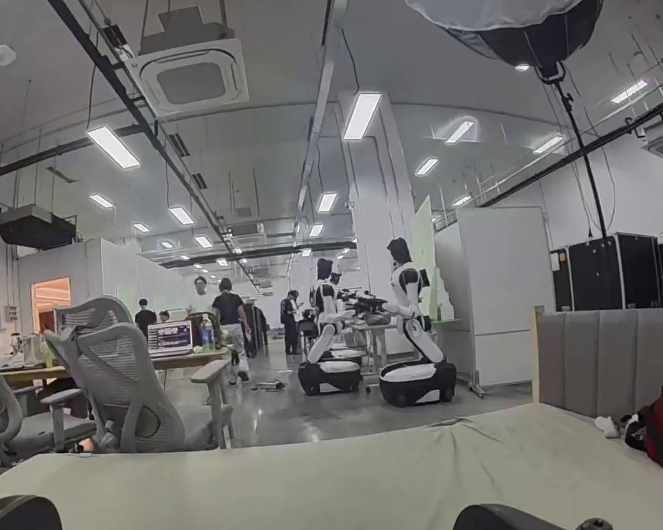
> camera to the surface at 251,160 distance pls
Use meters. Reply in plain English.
The camera sees the surface at 251,160 at a depth of 7.725 meters.
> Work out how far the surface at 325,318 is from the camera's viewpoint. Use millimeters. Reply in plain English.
Relative to the camera, the surface at 325,318 sits at a depth of 3954 millimeters.
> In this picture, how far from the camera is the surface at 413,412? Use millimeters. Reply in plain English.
The camera is separated from the surface at 413,412 by 2858 millimeters.
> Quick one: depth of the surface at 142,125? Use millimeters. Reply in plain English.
The camera is separated from the surface at 142,125 by 3962 millimeters.
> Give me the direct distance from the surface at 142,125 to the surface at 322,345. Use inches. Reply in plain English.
The real-world distance between the surface at 142,125 and the surface at 322,345 is approximately 141.4 inches.
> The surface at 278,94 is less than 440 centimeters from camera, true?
no
